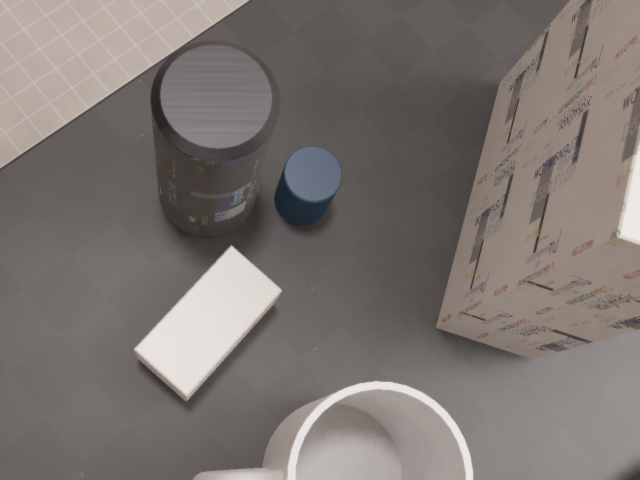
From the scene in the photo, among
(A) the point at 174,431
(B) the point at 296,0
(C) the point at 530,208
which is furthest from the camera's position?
(B) the point at 296,0

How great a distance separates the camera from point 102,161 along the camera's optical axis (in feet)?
1.567

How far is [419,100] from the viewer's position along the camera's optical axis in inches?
20.29

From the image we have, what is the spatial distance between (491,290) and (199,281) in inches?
5.54

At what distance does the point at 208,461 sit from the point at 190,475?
11mm

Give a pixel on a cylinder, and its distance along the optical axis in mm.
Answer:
(307, 185), 441 mm

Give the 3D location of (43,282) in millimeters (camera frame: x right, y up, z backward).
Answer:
(-145, -22, -457)

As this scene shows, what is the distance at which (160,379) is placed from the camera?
45.5cm

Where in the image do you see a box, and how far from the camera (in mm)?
(207, 323), 424 mm

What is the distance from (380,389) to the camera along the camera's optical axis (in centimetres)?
35.9

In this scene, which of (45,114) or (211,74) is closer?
(211,74)

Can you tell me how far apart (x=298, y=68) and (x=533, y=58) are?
0.134m

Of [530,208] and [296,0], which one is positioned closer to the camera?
[530,208]

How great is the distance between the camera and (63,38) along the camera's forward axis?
1.455m

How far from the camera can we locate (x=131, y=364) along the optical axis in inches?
17.88

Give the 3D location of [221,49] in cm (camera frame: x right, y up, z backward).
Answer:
(-4.0, 7.8, -35.9)

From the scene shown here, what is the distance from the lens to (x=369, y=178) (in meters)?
0.499

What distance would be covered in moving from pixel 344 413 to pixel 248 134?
0.583 feet

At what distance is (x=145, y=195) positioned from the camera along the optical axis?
47.7 centimetres
